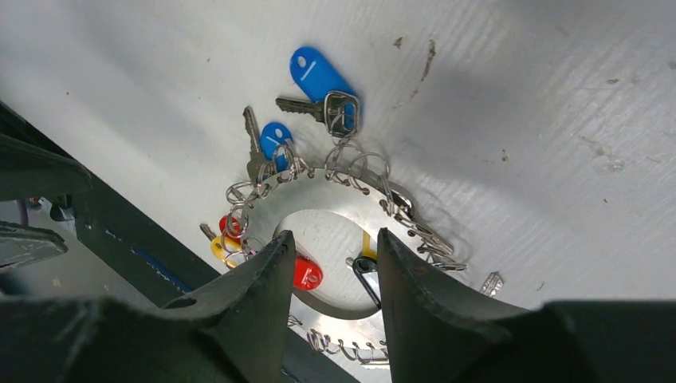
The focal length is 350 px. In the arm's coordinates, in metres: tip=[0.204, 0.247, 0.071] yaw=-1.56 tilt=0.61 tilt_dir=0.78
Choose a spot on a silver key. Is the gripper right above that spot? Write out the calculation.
Silver key: pixel (257, 163)
Spot straight below the gripper: (374, 192)
Gap right in the image ≈ -0.081 m
Gap up in the image ≈ 0.003 m
Image right, in the arm's axes = (cos(yaw), sin(yaw)) = (cos(-1.56), sin(-1.56)) = (0.011, -1.000)
Image up, in the arm's axes = (-sin(yaw), cos(yaw)) = (1.000, 0.011)
Move = gap right * image right + gap up * image up = -0.081 * (0.011, -1.000) + 0.003 * (1.000, 0.011) = (0.002, 0.081) m
New position = tip + move = (0.204, 0.247) + (0.002, 0.081) = (0.206, 0.328) m
Length of the move = sqrt(0.002^2 + 0.081^2) = 0.081 m
Lined up (within 0.02 m)? 0.081 >= 0.02, so no
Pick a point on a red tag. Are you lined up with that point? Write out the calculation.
Red tag: pixel (308, 274)
Spot straight below the gripper: (374, 192)
Gap right in the image ≈ -0.046 m
Gap up in the image ≈ -0.074 m
Image right, in the arm's axes = (cos(yaw), sin(yaw)) = (cos(-1.56), sin(-1.56)) = (0.011, -1.000)
Image up, in the arm's axes = (-sin(yaw), cos(yaw)) = (1.000, 0.011)
Move = gap right * image right + gap up * image up = -0.046 * (0.011, -1.000) + (-0.074) * (1.000, 0.011) = (-0.075, 0.045) m
New position = tip + move = (0.204, 0.247) + (-0.075, 0.045) = (0.129, 0.292) m
Length of the move = sqrt((-0.075)^2 + 0.045^2) = 0.087 m
Lined up (within 0.02 m)? 0.087 >= 0.02, so no
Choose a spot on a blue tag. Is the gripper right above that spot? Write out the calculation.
Blue tag: pixel (275, 133)
Spot straight below the gripper: (374, 192)
Gap right in the image ≈ -0.066 m
Gap up in the image ≈ 0.024 m
Image right, in the arm's axes = (cos(yaw), sin(yaw)) = (cos(-1.56), sin(-1.56)) = (0.011, -1.000)
Image up, in the arm's axes = (-sin(yaw), cos(yaw)) = (1.000, 0.011)
Move = gap right * image right + gap up * image up = -0.066 * (0.011, -1.000) + 0.024 * (1.000, 0.011) = (0.023, 0.066) m
New position = tip + move = (0.204, 0.247) + (0.023, 0.066) = (0.227, 0.313) m
Length of the move = sqrt(0.023^2 + 0.066^2) = 0.070 m
Lined up (within 0.02 m)? 0.070 >= 0.02, so no
